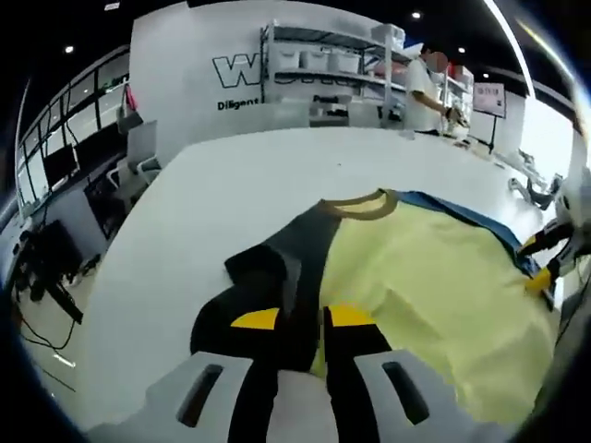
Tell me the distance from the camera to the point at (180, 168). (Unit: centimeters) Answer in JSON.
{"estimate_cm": 50.1}
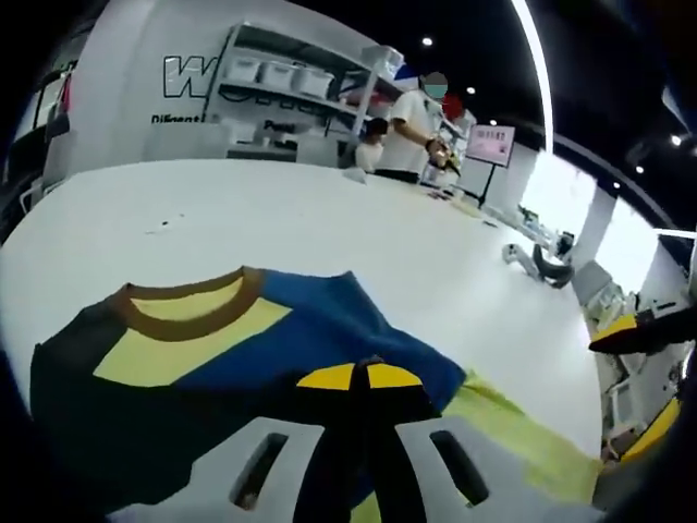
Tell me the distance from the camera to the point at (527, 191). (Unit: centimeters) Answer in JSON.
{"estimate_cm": 330.9}
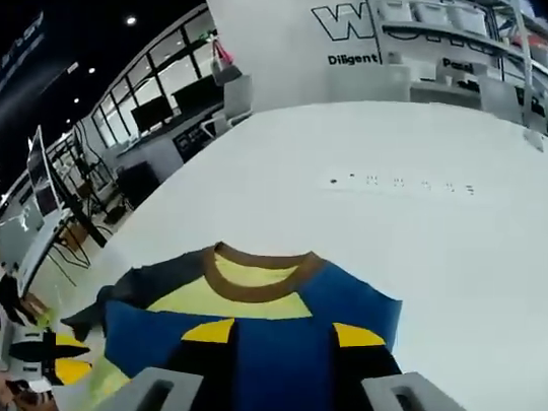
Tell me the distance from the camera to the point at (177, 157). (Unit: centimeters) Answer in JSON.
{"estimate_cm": 188.5}
